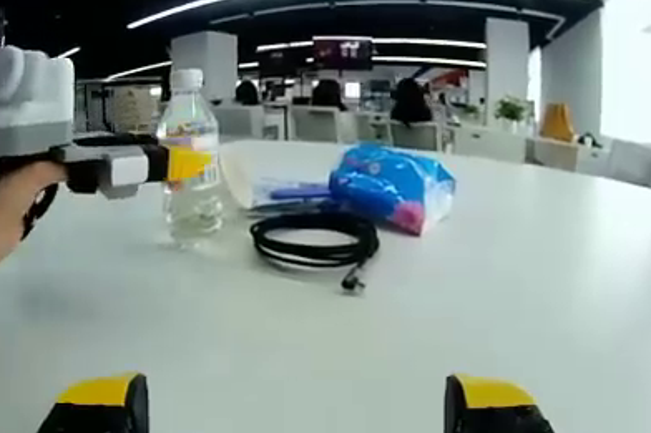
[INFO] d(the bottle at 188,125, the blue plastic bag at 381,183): 232 millimeters
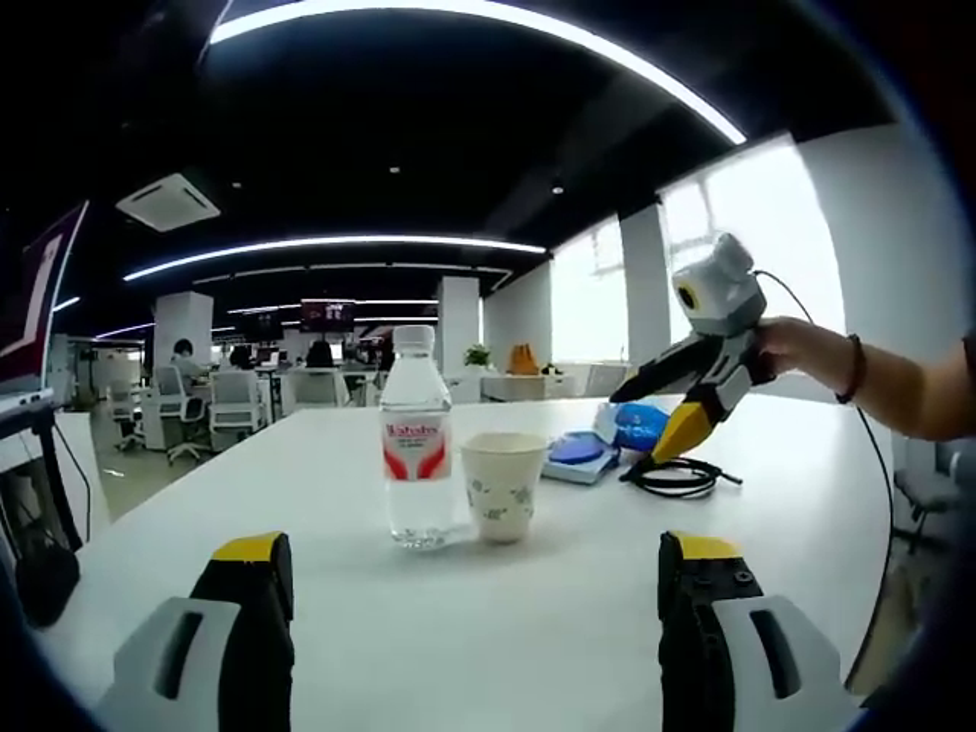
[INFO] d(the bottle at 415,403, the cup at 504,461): 78 millimeters
